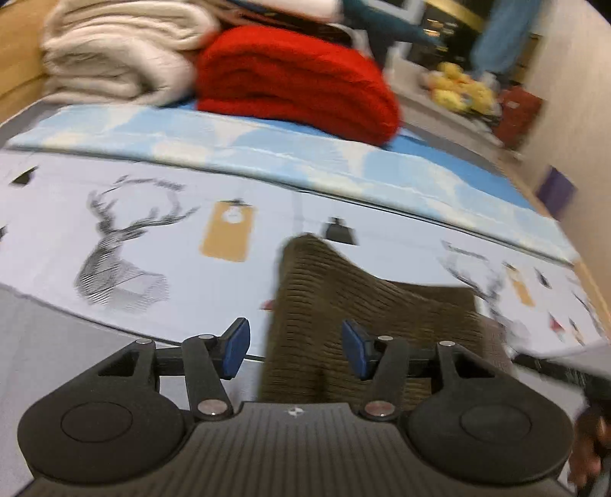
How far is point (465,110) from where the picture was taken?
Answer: 1.105 m
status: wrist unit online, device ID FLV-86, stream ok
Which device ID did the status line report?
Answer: The status line reported device ID FLV-86.
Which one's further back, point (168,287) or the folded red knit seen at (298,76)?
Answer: The folded red knit seen at (298,76)
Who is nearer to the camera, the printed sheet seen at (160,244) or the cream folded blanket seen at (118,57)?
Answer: The printed sheet
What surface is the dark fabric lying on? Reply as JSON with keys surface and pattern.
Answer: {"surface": "bed sheet", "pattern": "deer heads and hanging tags"}
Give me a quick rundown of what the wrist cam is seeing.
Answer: A dark brown piece of fabric, maybe clothing, lies on a bed with a deer-print sheet, just beyond the black gripper at the bottom of the frame. Folded blankets are piled along the far side, including a bright red one and a cream one. Another black device pokes in at the right edge.
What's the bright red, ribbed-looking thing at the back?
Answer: It's a folded red blanket.
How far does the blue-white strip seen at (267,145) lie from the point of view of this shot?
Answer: 0.592 m
